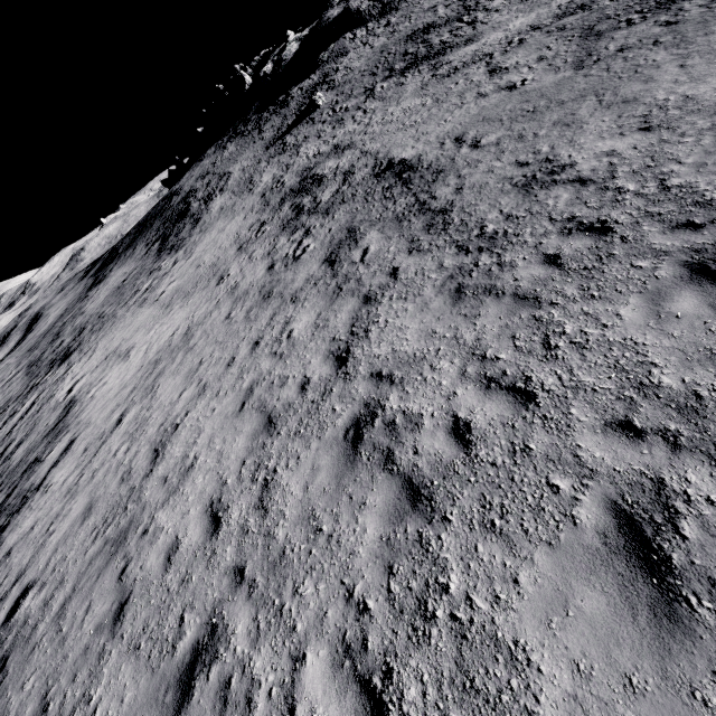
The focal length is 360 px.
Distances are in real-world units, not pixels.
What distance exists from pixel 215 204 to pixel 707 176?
3955cm

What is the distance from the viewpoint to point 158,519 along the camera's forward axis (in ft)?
25.1

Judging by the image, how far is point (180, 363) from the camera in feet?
44.7

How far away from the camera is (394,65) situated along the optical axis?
31.8 m

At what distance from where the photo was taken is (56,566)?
8359mm

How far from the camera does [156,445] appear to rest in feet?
32.8

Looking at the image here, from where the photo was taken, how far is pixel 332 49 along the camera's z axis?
4800 cm

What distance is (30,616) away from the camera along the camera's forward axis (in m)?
7.55

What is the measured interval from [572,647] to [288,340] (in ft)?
28.7

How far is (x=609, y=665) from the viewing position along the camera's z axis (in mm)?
3066

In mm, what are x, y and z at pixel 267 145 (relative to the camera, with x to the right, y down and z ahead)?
(-10015, -23576, 39812)

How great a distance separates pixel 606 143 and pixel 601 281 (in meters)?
5.54

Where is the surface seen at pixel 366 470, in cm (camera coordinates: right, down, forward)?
(14, 181, 577)

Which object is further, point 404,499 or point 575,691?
point 404,499

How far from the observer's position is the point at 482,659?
350 centimetres

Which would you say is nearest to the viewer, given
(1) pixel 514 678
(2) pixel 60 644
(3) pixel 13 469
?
(1) pixel 514 678

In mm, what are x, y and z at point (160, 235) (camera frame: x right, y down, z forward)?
(-24338, -15099, 44125)

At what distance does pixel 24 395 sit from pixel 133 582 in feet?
86.6

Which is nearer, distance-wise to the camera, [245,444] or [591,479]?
[591,479]

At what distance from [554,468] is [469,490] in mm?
1070

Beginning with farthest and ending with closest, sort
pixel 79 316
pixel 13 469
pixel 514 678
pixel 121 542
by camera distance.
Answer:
pixel 79 316 > pixel 13 469 > pixel 121 542 > pixel 514 678

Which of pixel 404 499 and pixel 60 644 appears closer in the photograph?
pixel 404 499

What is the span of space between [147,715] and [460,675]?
4.40 m
